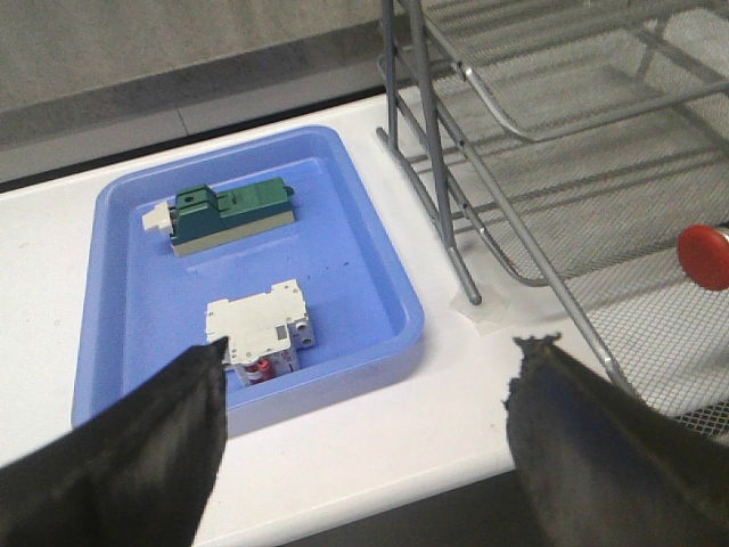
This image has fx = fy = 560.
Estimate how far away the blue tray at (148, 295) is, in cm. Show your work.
Real size: about 26.1 cm
Edge pixels: (83, 317), (386, 237)
Apparent size = sqrt((386 - 83)^2 + (317 - 237)^2) = 313 px
Distance from the camera = focal length * real size / apparent size = 560 * 26.1 / 313 = 46.7 cm
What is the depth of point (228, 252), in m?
0.539
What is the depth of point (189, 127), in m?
0.682
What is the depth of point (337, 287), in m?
0.488
